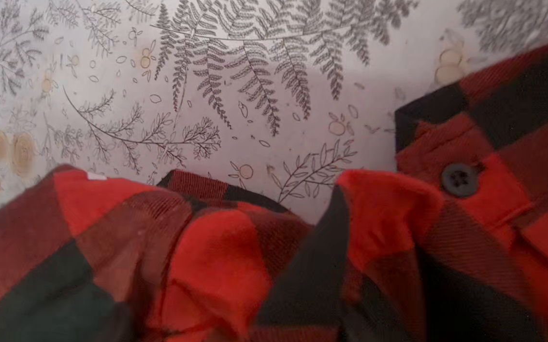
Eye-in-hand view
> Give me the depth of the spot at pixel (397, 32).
15.7 cm
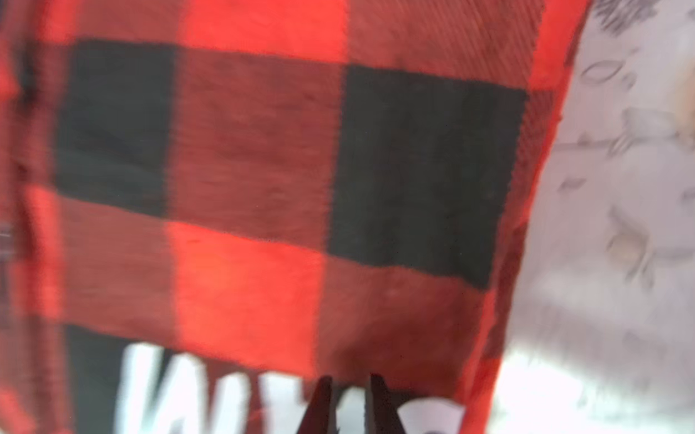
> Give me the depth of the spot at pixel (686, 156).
8.9 cm
